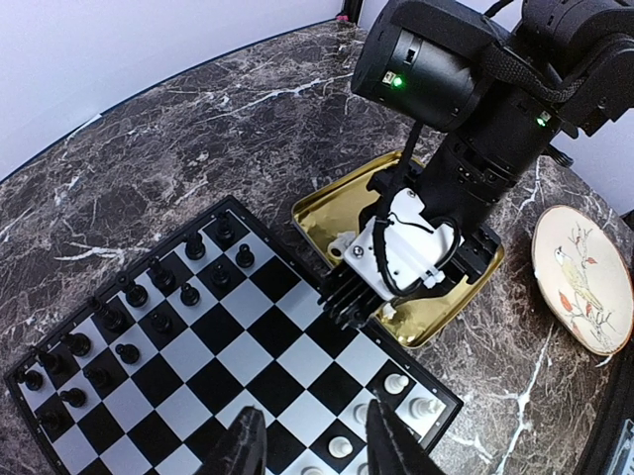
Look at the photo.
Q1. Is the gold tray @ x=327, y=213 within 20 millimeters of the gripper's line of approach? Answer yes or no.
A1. no

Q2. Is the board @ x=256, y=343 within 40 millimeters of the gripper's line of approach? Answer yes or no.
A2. no

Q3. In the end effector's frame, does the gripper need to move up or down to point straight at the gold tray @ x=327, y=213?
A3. Shift down.

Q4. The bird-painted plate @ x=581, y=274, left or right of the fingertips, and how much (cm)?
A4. 33.8 centimeters right.

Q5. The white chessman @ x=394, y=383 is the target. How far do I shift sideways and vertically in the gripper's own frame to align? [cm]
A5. Go 6.2 centimeters right and 11.0 centimeters down.

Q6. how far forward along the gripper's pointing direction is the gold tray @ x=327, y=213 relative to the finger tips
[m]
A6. 0.256 meters more.

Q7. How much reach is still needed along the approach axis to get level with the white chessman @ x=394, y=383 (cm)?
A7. Estimated 11.0 centimeters.

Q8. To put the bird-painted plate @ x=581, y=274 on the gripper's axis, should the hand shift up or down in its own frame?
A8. It's down in the gripper's frame.

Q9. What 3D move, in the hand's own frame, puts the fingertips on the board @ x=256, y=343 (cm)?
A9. It's 4.3 centimeters left, 8.7 centimeters down and 13.2 centimeters forward in the gripper's frame.

